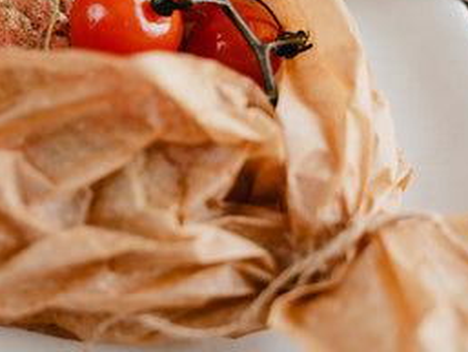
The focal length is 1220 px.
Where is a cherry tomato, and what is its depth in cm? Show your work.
Location: (122, 15)
Edges: (71, 8), (183, 28)
Size in pixels = √((183 − 71)² + (28 − 8)²) = 114 px
Real size ≈ 3.1 cm
Distance from the camera = focal length × real size / size in pixels = 1220 × 3.1 / 114 = 33.2 cm
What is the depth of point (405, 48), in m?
0.397
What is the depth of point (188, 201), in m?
0.298
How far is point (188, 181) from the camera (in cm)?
30.1
